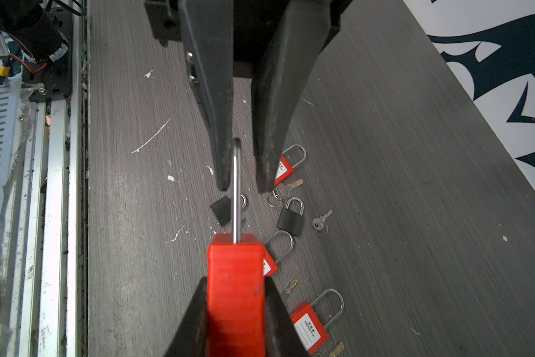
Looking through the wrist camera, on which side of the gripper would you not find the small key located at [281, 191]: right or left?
Left.
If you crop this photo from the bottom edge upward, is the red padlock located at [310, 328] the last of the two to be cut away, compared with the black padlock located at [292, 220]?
No.
